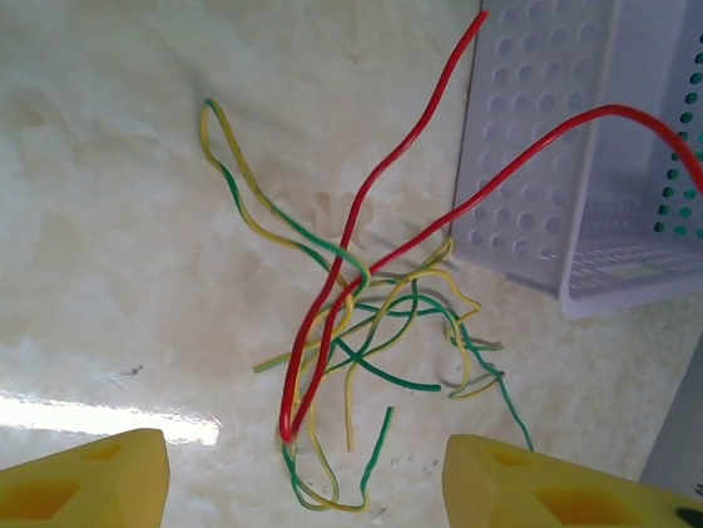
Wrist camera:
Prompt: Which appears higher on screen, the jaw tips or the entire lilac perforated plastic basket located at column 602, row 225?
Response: the entire lilac perforated plastic basket located at column 602, row 225

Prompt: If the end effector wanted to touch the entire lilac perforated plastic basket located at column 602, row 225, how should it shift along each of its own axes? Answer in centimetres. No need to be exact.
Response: right by 24 centimetres / down by 7 centimetres / forward by 31 centimetres

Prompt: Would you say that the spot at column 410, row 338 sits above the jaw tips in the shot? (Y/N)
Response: Y

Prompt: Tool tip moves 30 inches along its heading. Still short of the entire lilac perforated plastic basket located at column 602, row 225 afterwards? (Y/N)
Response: N

